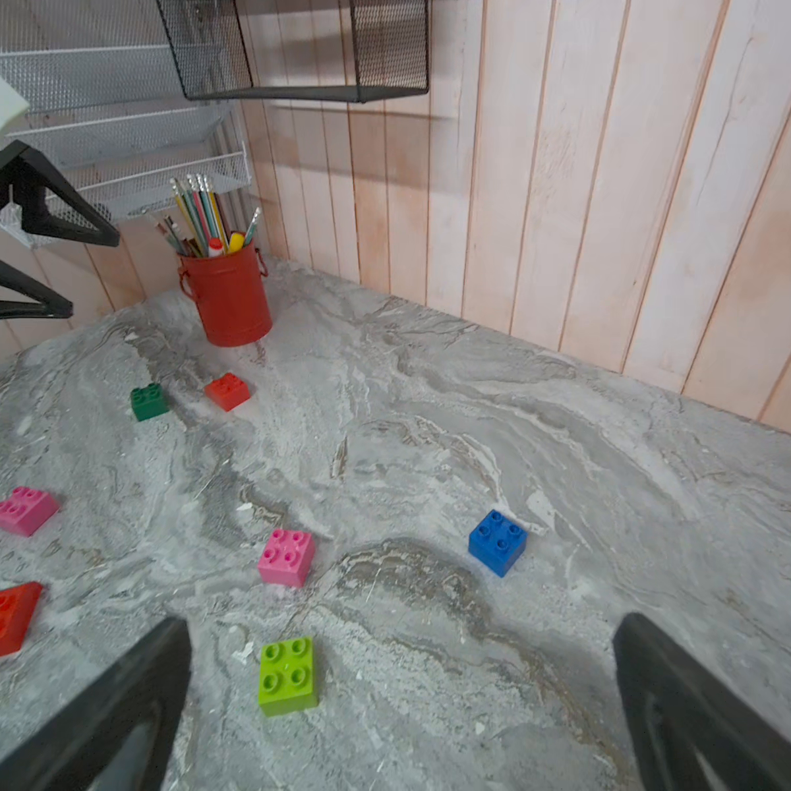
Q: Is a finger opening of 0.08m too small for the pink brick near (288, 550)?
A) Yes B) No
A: B
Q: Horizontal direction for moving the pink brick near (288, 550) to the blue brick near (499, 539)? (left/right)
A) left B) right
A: B
